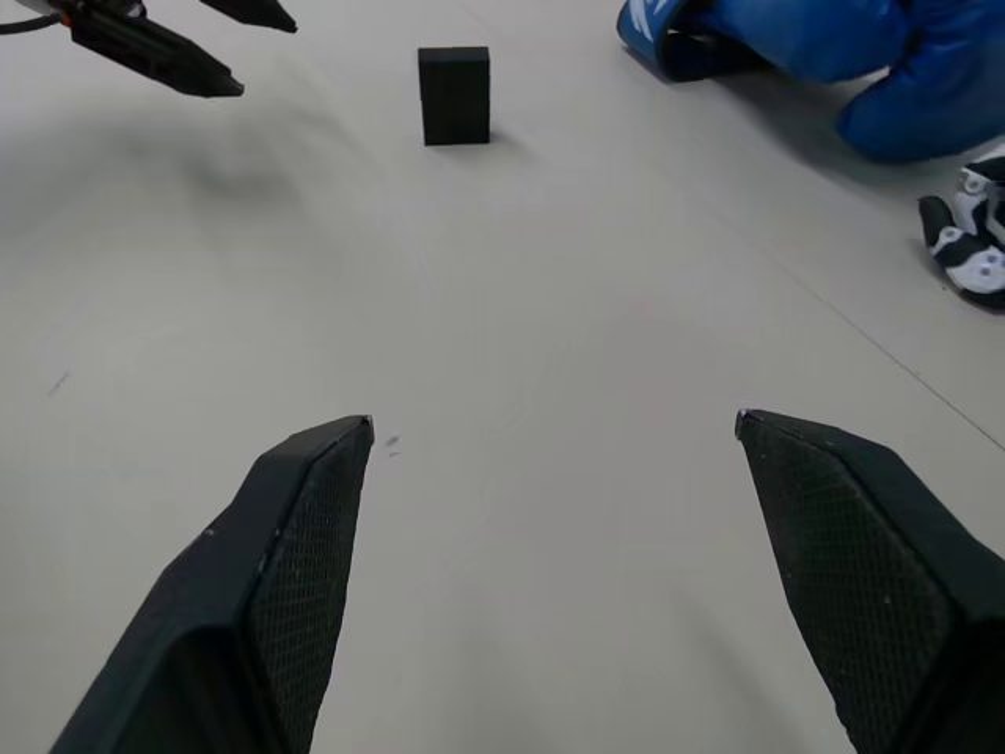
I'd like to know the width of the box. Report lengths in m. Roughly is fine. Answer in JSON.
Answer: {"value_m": 0.04}
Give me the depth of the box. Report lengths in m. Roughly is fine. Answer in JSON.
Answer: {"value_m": 0.36}
